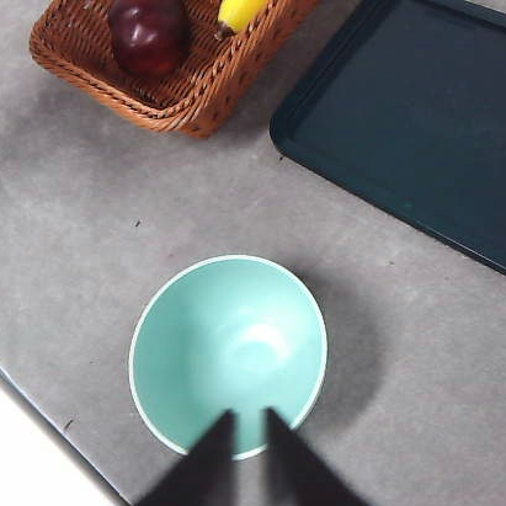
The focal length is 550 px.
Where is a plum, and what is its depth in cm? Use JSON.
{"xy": [149, 30], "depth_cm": 42.3}
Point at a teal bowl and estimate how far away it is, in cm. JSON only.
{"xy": [228, 351], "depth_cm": 36.5}
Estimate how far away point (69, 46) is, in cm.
46.7
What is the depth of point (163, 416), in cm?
31.5
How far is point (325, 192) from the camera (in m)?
0.39
